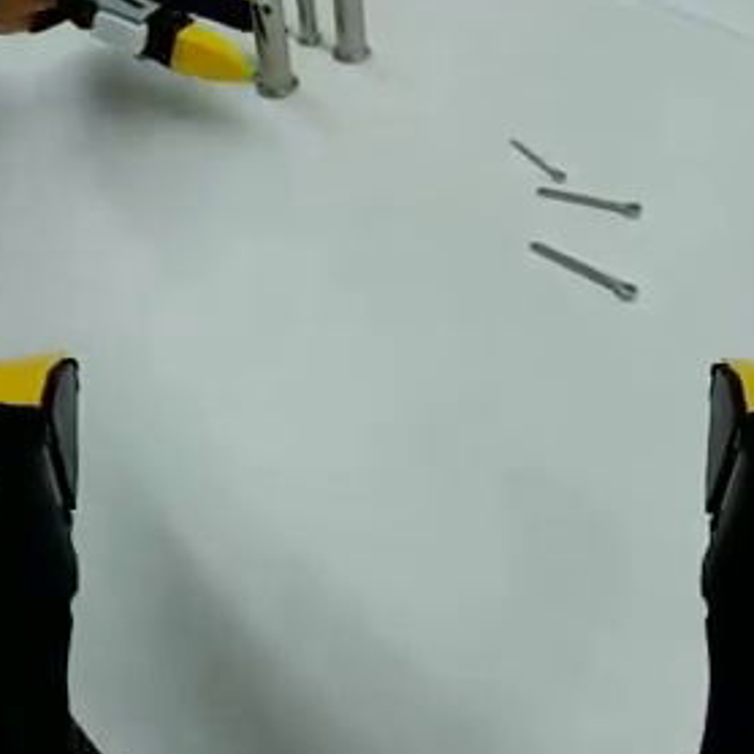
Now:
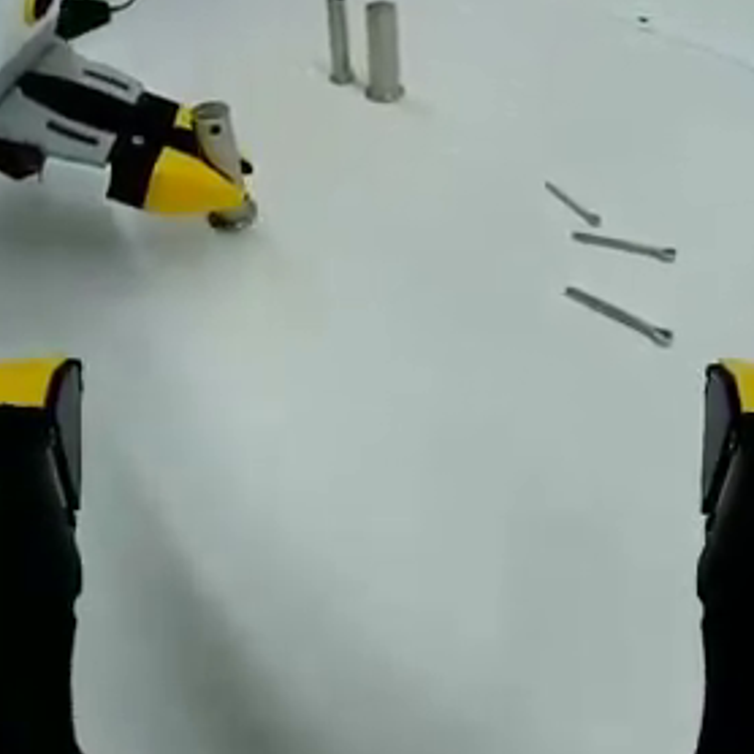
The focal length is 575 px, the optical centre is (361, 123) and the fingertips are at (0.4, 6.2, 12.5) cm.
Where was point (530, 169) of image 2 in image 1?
[495, 127]
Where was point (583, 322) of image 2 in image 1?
[549, 277]
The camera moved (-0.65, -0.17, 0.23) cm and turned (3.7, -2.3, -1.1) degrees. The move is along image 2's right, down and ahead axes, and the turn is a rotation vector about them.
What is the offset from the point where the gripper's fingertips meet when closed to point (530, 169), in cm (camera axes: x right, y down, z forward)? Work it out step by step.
In image 1: (495, 127)
Lens distortion: too large to triangulate
Depth by eye ≈ 30.9 cm
Right of the camera ≈ 9.4 cm
Down from the camera ≈ 2.5 cm
From the fingertips = (right, down, depth) - fingertips = (9.4, 2.5, 30.9) - (0.4, 6.2, 12.5) = (9.0, -3.7, 18.4) cm
Between the fingers? no
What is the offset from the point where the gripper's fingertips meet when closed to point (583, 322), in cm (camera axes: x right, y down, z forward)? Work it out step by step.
In image 1: (549, 277)
Lens distortion: too large to triangulate
Depth by eye ≈ 21.8 cm
Right of the camera ≈ 9.3 cm
Down from the camera ≈ 8.3 cm
From the fingertips = (right, down, depth) - fingertips = (9.3, 8.3, 21.8) - (0.4, 6.2, 12.5) = (8.9, 2.1, 9.3) cm
Between the fingers? no
